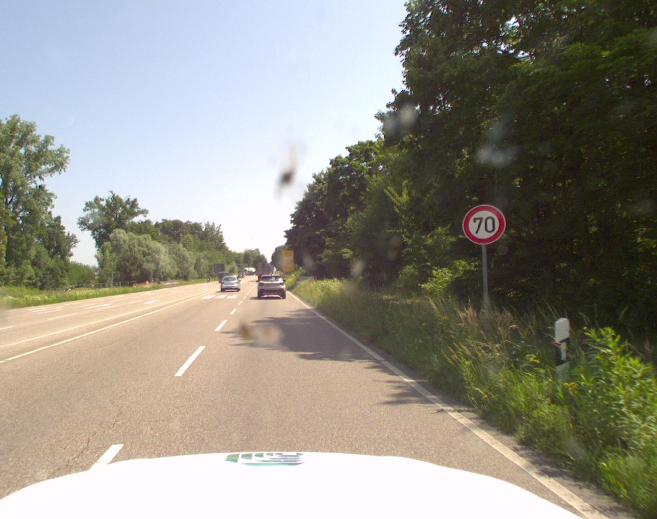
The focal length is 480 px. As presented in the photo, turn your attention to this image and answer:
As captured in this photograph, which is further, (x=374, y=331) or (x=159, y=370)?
(x=374, y=331)

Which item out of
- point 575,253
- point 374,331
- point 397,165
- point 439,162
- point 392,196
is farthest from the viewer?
point 392,196

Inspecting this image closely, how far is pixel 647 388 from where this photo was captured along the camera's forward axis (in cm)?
429

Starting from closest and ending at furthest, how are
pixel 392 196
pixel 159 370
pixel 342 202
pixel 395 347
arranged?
pixel 159 370
pixel 395 347
pixel 392 196
pixel 342 202

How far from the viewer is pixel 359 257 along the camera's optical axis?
50164 millimetres

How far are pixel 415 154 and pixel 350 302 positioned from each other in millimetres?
5483

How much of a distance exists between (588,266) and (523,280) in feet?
11.7

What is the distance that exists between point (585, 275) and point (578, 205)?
221 cm

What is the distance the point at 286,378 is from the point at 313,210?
73.1 meters

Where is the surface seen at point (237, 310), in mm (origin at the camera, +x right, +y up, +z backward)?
(-4334, -2322, -21758)

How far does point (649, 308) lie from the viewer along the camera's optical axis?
46.6ft

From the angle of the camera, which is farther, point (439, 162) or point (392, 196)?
point (392, 196)

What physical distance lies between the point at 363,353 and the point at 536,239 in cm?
1256

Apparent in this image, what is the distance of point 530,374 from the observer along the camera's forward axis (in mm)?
5233

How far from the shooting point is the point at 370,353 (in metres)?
9.40

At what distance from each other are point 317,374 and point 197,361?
2416mm

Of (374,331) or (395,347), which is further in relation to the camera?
(374,331)

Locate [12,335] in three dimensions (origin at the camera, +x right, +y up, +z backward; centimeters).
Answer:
(-995, -236, -1376)

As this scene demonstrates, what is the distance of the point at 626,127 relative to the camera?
8549 millimetres

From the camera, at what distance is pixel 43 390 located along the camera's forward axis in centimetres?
615

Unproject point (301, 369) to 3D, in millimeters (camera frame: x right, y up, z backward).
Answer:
(-492, -1793, -7903)

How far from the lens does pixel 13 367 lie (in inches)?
308

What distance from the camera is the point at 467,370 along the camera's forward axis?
5.77 meters
